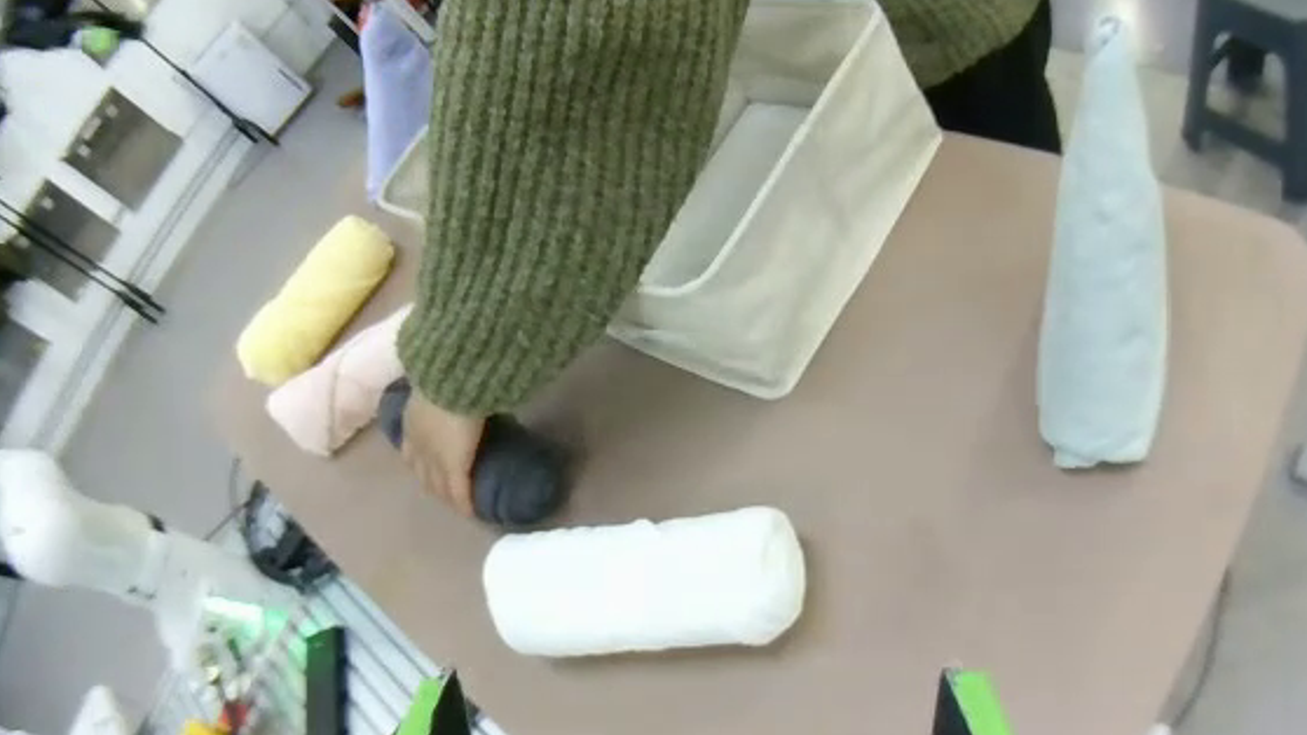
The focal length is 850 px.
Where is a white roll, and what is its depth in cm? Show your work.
Position in the image: (642, 581)
Opposite edges: (638, 520), (653, 652)
Size in the image = sqrt((653 - 638)^2 + (652 - 520)^2) = 133 px
Physical size ≈ 8.6 cm
Distance from the camera = focal length * physical size / size in the image = 850 * 8.6 / 133 = 55.0 cm
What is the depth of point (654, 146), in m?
0.434
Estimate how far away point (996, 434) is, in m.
0.536
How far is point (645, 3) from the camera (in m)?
0.370
